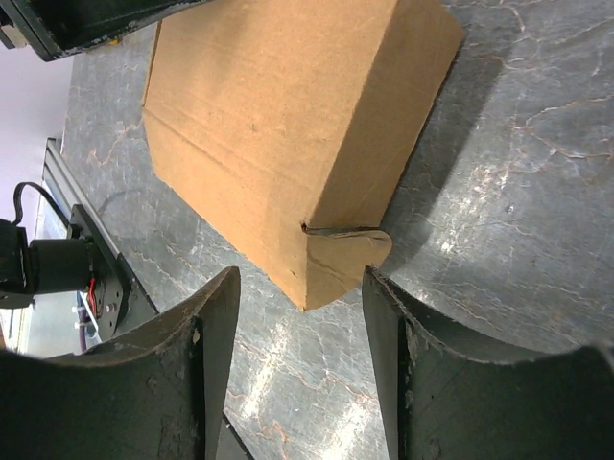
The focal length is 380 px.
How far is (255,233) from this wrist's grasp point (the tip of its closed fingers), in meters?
0.028

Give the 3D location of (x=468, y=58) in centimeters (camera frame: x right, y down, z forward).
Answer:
(6.8, -7.2, 15.6)

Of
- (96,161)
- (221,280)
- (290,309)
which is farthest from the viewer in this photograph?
(96,161)

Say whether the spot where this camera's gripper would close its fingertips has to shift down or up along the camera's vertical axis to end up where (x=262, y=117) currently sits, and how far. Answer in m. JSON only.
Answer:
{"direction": "up", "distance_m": 0.064}

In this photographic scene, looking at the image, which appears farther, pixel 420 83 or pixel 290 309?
pixel 290 309

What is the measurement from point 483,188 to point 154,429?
142 mm

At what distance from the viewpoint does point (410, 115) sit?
15.3 cm

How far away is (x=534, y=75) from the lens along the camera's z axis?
13.9 centimetres

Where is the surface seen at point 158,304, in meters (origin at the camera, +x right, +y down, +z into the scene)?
(-0.138, 0.070, 0.353)

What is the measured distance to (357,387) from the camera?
196 mm

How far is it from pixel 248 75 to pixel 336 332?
0.137m

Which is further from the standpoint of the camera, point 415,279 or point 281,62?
point 415,279

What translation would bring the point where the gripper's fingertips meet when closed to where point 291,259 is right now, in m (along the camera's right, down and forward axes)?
(-0.003, -0.007, 0.002)

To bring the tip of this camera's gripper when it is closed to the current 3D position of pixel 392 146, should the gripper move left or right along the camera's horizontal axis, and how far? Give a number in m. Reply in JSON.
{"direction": "right", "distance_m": 0.039}

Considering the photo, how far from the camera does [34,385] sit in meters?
0.040

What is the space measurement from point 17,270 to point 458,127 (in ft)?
1.371

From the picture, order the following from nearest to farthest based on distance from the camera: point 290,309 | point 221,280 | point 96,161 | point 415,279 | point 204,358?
point 204,358, point 221,280, point 415,279, point 290,309, point 96,161

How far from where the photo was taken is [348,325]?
200 mm

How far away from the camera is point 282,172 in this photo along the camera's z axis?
0.148 meters

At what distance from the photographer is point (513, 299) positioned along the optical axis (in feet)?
0.475

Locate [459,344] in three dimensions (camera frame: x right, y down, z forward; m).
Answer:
(0.031, 0.023, 0.075)

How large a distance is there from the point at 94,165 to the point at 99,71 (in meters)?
0.116

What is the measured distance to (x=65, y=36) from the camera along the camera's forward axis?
15.7cm

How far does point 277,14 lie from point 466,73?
8.1 centimetres

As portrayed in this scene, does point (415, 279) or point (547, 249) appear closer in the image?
point (547, 249)

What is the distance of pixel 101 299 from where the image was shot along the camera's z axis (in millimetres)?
428

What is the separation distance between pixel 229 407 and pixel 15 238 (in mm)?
297
